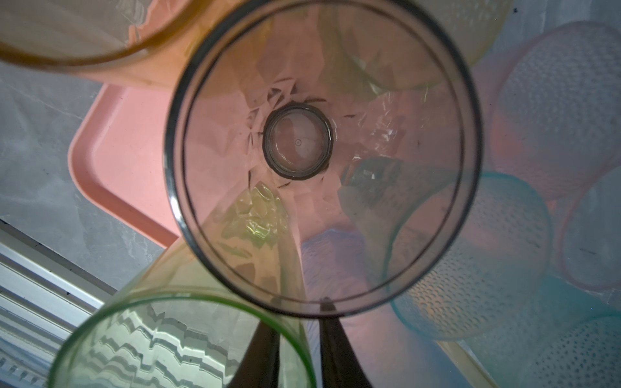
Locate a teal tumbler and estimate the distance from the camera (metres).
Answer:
(486, 275), 0.102 metres

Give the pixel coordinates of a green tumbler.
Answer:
(150, 336)

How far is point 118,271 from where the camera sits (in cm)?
20.8

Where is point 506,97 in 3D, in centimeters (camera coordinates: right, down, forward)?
(9.2, -3.9, 9.8)

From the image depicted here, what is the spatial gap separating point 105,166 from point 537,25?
387 millimetres

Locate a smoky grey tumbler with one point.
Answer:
[297, 142]

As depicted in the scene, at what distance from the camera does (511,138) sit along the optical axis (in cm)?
10.5

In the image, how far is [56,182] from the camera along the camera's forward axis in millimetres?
184

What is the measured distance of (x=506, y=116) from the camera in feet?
0.33

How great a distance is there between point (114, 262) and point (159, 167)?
0.331 ft

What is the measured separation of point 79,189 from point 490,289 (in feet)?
0.98

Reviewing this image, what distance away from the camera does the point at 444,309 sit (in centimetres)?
10.6

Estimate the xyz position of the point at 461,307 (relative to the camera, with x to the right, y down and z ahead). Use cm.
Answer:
(7.7, 5.4, 10.6)

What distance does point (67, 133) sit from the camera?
0.577 feet

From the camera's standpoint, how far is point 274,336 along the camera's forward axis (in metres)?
0.07

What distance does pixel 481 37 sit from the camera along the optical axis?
9.1 cm

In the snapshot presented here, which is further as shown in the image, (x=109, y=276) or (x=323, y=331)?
(x=109, y=276)

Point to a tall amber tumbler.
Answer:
(83,37)

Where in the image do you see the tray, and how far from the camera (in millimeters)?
(127, 161), 182 millimeters

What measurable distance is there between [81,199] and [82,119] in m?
0.07

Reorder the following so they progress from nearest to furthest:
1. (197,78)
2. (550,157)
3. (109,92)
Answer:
(197,78) → (550,157) → (109,92)

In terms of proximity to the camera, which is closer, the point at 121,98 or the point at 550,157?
the point at 550,157
